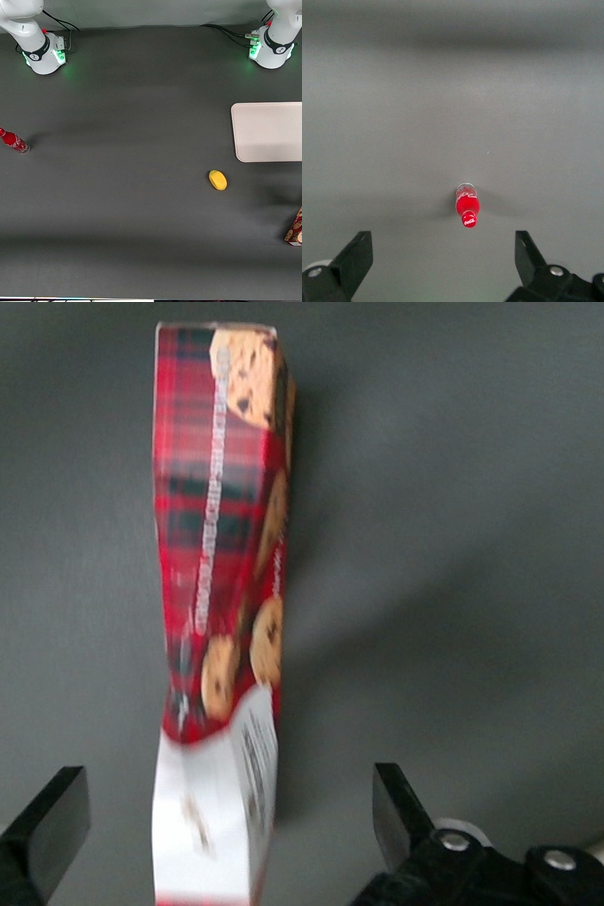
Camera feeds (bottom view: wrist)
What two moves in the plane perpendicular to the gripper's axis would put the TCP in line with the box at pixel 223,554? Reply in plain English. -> Pointing the fingers straight at the box at pixel 223,554 calls for a shift of 2 mm to the left and 70 mm up.
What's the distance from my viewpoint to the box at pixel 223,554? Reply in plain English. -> The box at pixel 223,554 is at a depth of 172 mm.
